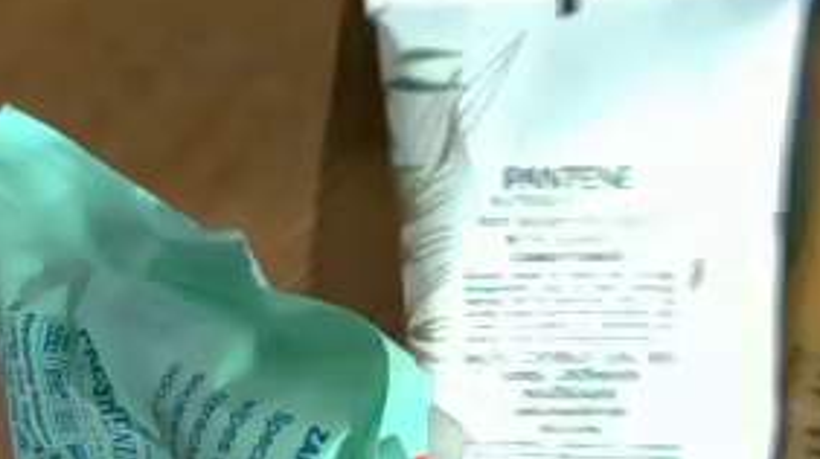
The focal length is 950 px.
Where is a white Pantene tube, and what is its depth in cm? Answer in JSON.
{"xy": [597, 294], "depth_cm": 16.8}
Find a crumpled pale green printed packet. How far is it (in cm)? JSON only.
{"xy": [175, 393], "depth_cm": 8.9}
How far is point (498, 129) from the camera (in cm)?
17.0
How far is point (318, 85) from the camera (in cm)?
19.5
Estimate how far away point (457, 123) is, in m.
0.173
